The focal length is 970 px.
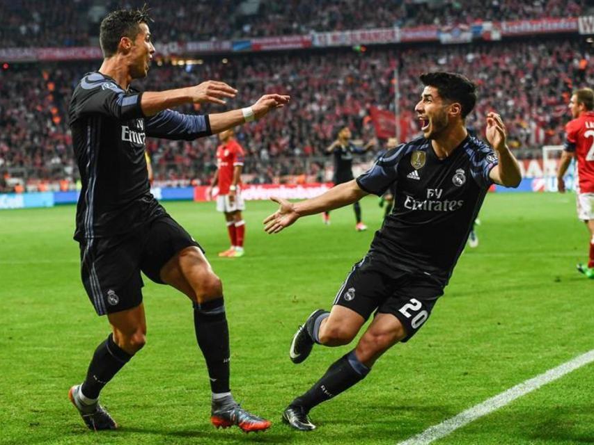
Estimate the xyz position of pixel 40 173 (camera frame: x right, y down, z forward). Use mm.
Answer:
(-11745, -2244, 44496)

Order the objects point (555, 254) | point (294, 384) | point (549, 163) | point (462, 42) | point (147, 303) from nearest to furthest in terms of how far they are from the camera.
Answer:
1. point (294, 384)
2. point (147, 303)
3. point (555, 254)
4. point (549, 163)
5. point (462, 42)

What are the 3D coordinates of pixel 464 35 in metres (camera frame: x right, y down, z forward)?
(8.66, -9.69, 50.44)

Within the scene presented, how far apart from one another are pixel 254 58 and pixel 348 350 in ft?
167

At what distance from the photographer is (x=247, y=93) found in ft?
181

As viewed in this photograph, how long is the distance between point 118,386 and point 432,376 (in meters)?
2.27

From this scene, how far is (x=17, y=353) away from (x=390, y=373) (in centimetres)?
329

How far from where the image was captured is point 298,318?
32.8 ft

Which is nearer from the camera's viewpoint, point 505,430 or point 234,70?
point 505,430

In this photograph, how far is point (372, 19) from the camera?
179 feet

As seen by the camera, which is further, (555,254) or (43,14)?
(43,14)

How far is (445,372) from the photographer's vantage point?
23.5 ft

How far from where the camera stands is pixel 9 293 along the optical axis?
12725 millimetres

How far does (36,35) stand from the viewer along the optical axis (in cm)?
5743

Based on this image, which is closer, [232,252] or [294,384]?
[294,384]

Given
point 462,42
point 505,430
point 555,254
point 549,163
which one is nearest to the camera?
point 505,430

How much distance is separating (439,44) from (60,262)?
134 ft

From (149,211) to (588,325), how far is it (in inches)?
192

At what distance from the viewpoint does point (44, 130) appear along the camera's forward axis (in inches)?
2074

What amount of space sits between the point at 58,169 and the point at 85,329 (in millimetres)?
36109

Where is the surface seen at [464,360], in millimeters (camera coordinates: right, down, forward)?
(1308, 1077, 7586)

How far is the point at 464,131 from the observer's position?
584cm

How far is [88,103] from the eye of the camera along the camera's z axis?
5328 millimetres
